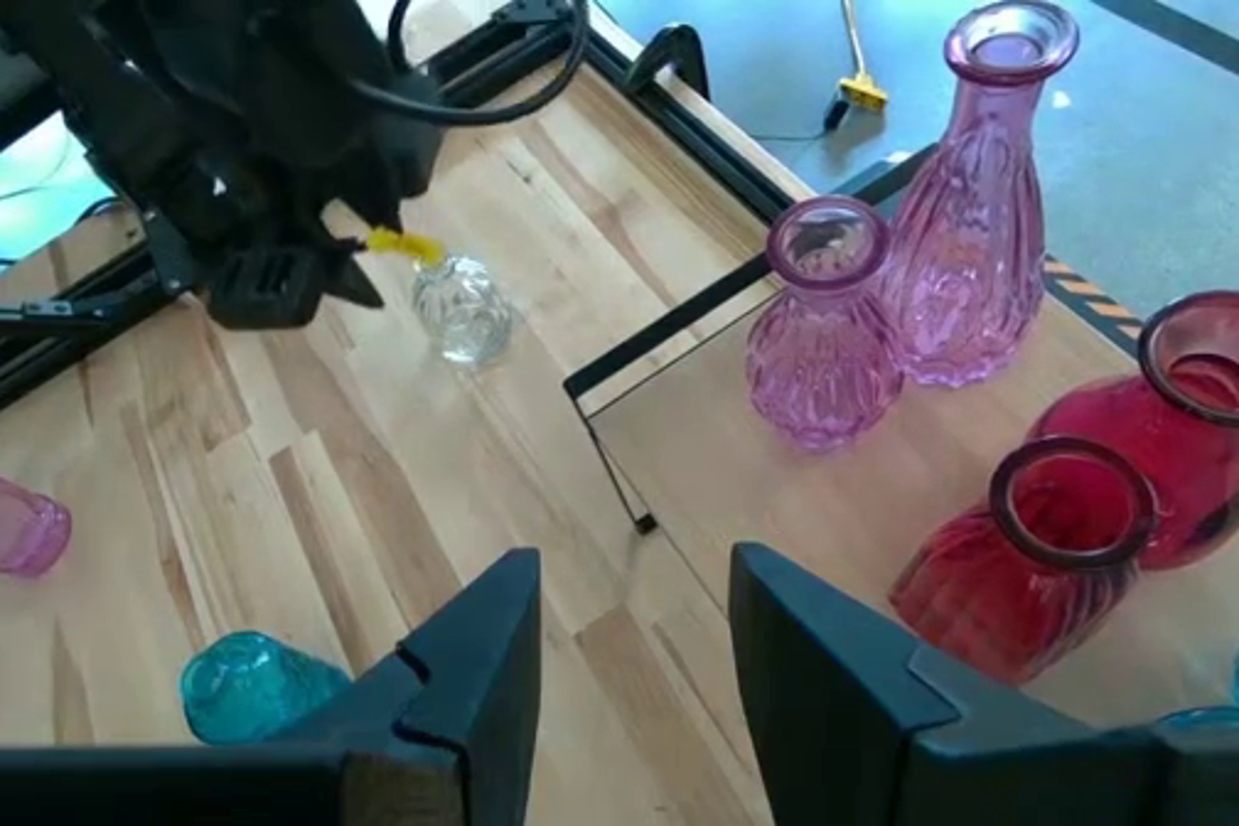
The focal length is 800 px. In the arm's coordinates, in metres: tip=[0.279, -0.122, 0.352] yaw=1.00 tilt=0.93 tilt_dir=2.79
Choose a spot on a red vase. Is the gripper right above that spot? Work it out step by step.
Red vase: pixel (1237, 369)
Spot straight below the gripper: (776, 823)
Offset right in the image ≈ 0.147 m
Offset up in the image ≈ 0.089 m
Image right, in the arm's axes = (cos(yaw), sin(yaw)) = (cos(1.00), sin(1.00)) = (0.540, 0.841)
Image up, in the arm's axes = (-sin(yaw), cos(yaw)) = (-0.841, 0.540)
Move = offset right × image right + offset up × image up = 0.147 × (0.540, 0.841) + 0.089 × (-0.841, 0.540) = (0.005, 0.172) m
Target = tip + move = (0.279, -0.122) + (0.005, 0.172) = (0.284, 0.050) m
Length of the move = √(0.005² + 0.172²) = 0.172 m
Lined up (within 0.02 m)? 0.172 ≥ 0.02, so no
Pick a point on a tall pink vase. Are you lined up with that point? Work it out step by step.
Tall pink vase: pixel (964, 281)
Spot straight below the gripper: (776, 823)
Offset right in the image ≈ 0.100 m
Offset up in the image ≈ 0.161 m
Image right, in the arm's axes = (cos(yaw), sin(yaw)) = (cos(1.00), sin(1.00)) = (0.540, 0.841)
Image up, in the arm's axes = (-sin(yaw), cos(yaw)) = (-0.841, 0.540)
Move = offset right × image right + offset up × image up = 0.100 × (0.540, 0.841) + 0.161 × (-0.841, 0.540) = (-0.081, 0.171) m
Target = tip + move = (0.279, -0.122) + (-0.081, 0.171) = (0.198, 0.049) m
Length of the move = √((-0.081)² + 0.171²) = 0.189 m
Lined up (within 0.02 m)? 0.189 ≥ 0.02, so no
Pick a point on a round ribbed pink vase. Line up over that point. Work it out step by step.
Round ribbed pink vase: pixel (822, 360)
Spot straight below the gripper: (776, 823)
Offset right in the image ≈ 0.044 m
Offset up in the image ≈ 0.137 m
Image right, in the arm's axes = (cos(yaw), sin(yaw)) = (cos(1.00), sin(1.00)) = (0.540, 0.841)
Image up, in the arm's axes = (-sin(yaw), cos(yaw)) = (-0.841, 0.540)
Move = offset right × image right + offset up × image up = 0.044 × (0.540, 0.841) + 0.137 × (-0.841, 0.540) = (-0.091, 0.111) m
Target = tip + move = (0.279, -0.122) + (-0.091, 0.111) = (0.188, -0.011) m
Length of the move = √((-0.091)² + 0.111²) = 0.144 m
Lined up to begin with (within 0.02 m)? 0.144 ≥ 0.02, so no
